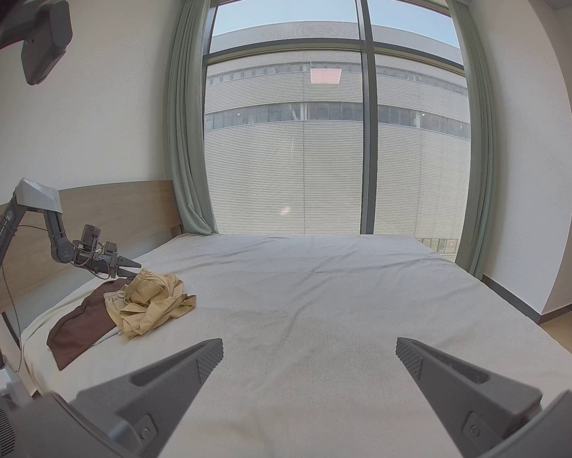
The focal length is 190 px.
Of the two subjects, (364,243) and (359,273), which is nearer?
(359,273)

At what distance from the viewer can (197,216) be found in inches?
58.35

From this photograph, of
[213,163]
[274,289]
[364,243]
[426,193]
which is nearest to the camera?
[274,289]

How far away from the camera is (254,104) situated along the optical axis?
1.423m

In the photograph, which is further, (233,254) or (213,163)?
(213,163)

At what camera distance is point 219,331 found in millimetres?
458

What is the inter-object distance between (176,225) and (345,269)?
56.90 inches

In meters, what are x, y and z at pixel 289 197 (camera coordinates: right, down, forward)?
(0.030, -0.264, 1.557)

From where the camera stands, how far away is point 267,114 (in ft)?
4.706

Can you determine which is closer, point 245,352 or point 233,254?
point 245,352

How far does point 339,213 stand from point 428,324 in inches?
47.73

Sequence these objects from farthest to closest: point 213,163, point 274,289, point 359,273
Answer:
point 213,163, point 359,273, point 274,289

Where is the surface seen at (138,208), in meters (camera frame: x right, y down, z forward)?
(-1.039, -0.163, 1.142)

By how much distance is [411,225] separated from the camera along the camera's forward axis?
1.338 metres

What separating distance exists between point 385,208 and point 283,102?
1.191 metres

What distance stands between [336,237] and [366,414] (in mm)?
1156

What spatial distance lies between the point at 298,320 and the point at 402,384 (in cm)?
31.2

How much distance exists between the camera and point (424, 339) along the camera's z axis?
339mm

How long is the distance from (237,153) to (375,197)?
46.10 inches

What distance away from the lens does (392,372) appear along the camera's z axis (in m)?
0.277

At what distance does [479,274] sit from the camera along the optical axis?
1.045 m

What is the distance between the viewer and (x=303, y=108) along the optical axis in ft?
4.557

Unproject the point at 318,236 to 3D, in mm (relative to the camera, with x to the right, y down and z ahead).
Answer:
(243, 49, 1374)
